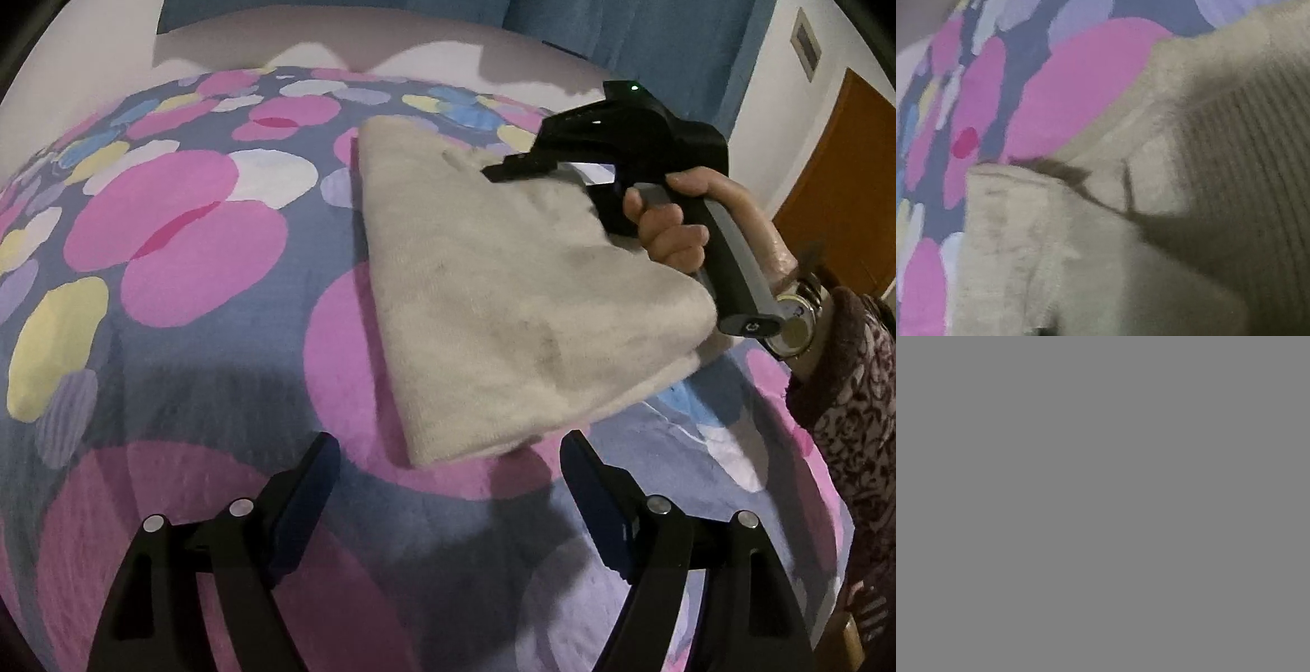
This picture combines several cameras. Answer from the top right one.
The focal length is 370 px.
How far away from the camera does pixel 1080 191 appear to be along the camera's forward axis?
6.20 inches

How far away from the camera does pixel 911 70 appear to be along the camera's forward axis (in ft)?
2.125

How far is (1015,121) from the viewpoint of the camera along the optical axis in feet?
0.820

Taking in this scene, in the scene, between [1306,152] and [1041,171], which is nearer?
[1306,152]

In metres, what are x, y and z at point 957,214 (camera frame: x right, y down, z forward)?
(-0.122, 0.036, 0.291)

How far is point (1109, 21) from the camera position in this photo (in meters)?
0.197

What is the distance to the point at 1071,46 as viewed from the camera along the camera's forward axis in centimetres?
21.9

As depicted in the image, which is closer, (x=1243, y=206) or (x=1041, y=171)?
(x=1243, y=206)

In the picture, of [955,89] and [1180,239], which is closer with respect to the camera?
[1180,239]

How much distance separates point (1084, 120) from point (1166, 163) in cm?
6.9

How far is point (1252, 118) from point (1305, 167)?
24mm

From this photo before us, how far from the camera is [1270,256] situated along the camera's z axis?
8.6 centimetres

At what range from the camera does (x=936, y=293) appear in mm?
284

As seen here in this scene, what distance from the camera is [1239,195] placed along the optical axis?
10.0cm

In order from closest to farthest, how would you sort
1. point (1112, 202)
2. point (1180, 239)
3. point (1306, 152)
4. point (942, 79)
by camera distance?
point (1306, 152), point (1180, 239), point (1112, 202), point (942, 79)

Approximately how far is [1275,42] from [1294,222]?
0.059m

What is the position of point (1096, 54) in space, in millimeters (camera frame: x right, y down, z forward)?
(-3, -62, 195)

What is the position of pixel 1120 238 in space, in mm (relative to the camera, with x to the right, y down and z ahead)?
(6, 23, 117)

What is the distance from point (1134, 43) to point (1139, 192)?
0.081 metres

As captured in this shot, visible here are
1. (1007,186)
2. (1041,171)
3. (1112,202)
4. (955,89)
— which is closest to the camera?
(1112,202)

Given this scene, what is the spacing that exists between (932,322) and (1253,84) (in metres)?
0.304

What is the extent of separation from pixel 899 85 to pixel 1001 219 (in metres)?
0.659

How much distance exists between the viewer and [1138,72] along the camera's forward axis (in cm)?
16.2
